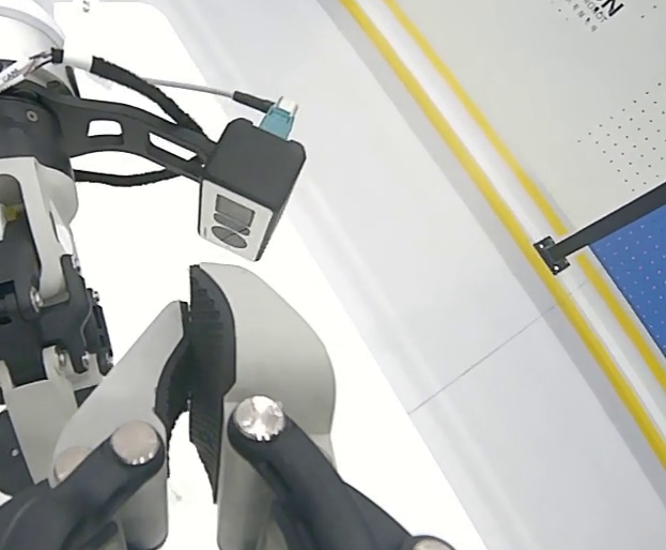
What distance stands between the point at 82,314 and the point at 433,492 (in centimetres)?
45.5

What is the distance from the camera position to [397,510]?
0.508 metres

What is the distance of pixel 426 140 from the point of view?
1.833 meters

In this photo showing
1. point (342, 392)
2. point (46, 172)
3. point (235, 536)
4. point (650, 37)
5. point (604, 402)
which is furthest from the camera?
point (604, 402)

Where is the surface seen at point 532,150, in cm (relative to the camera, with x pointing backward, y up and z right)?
(-188.1, 40.1, 64.1)

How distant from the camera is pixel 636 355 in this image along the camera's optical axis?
6.527 feet

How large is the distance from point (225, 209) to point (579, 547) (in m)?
1.619

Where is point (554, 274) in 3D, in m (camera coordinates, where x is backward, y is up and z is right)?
(-1.931, -0.008, 0.717)

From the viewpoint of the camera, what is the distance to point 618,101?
5.552 feet

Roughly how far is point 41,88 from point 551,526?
1.600 meters

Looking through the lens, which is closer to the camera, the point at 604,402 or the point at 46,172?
the point at 46,172

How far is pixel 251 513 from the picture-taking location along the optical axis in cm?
8.8

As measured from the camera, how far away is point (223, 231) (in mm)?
234

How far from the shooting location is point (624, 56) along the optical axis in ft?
5.355

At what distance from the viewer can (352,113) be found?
5.477ft

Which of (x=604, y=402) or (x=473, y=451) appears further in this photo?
(x=604, y=402)

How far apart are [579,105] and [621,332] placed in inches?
30.77

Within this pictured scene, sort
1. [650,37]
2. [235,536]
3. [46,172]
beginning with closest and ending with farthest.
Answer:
[235,536]
[46,172]
[650,37]

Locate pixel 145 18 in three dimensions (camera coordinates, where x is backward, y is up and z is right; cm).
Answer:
(-59.0, 30.9, -22.5)

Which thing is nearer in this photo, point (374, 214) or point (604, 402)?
point (374, 214)

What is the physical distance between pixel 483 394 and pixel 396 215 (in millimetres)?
537

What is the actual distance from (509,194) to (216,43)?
1.087 m

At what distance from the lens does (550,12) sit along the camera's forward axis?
1.684 metres
